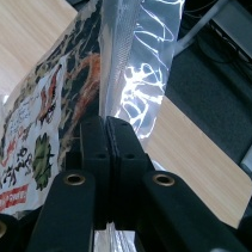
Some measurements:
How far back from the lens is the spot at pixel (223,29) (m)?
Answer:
1.583 m
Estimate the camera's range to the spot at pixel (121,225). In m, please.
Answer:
0.084 m
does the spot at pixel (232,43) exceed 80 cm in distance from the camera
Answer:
Yes
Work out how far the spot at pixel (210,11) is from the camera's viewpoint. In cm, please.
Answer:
151.5 cm
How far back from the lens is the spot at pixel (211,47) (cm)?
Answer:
189.9 cm
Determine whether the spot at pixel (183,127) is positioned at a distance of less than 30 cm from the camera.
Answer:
No
